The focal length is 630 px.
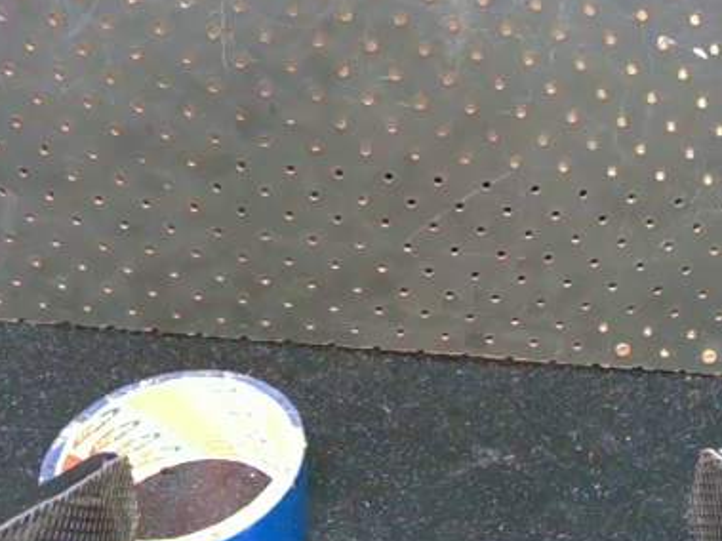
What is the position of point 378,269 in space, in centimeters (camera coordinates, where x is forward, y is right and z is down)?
(35.1, 1.0, 0.0)

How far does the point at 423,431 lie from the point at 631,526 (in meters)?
0.10

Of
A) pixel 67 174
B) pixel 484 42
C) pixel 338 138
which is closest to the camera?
pixel 484 42

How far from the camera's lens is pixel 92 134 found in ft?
1.10

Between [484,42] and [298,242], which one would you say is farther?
[298,242]

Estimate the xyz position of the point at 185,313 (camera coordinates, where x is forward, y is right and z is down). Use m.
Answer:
(0.371, -0.100, 0.025)

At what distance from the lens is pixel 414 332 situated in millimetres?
363

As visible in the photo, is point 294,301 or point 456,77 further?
point 294,301

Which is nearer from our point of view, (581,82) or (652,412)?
(581,82)

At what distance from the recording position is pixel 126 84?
325mm

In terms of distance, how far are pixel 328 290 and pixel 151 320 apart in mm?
106

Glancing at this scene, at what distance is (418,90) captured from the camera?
311 millimetres

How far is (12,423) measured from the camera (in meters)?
0.31

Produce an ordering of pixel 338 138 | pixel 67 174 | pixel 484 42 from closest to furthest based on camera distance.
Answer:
pixel 484 42 < pixel 338 138 < pixel 67 174

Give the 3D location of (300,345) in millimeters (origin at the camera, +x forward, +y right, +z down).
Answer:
(371, -35, 44)

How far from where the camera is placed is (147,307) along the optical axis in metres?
0.37

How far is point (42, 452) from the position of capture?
11.70 inches

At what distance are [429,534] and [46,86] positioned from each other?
0.28 m

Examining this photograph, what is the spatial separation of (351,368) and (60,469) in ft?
0.53

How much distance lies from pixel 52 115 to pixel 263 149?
10.9 centimetres

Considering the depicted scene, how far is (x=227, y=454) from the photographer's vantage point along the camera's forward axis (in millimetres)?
297

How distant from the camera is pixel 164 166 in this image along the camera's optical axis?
33.9cm

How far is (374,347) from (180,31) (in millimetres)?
197
